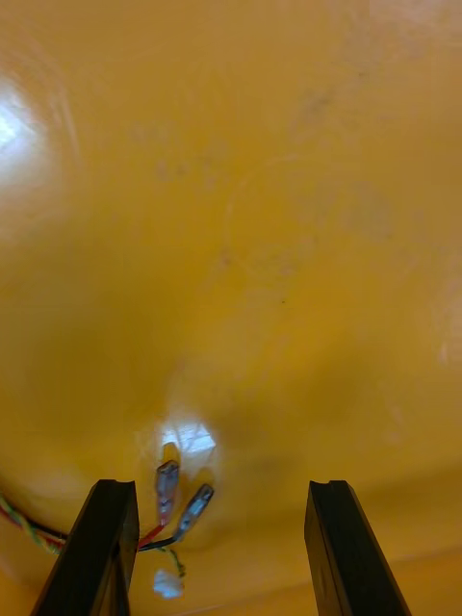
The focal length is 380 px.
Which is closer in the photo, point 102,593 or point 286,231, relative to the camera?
point 102,593

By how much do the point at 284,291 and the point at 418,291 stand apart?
35mm

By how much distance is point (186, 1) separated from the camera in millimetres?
77

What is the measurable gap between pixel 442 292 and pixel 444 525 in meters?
0.090

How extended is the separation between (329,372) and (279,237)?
0.042m

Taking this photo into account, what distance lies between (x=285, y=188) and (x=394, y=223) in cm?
2.9

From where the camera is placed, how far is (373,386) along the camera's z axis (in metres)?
0.111

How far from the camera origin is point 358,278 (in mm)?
99

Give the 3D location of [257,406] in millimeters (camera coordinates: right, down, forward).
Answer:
(10, 30, 115)

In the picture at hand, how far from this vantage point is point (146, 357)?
109 mm

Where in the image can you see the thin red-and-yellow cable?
(28, 528)

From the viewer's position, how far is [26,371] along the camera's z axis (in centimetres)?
11.2

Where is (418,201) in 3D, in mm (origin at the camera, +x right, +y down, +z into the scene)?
(47, -26, 91)

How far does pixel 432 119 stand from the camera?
0.084m

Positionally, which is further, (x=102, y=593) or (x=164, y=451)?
(x=164, y=451)

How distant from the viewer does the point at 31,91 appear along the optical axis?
0.084m

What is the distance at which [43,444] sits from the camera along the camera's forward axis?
0.400 feet
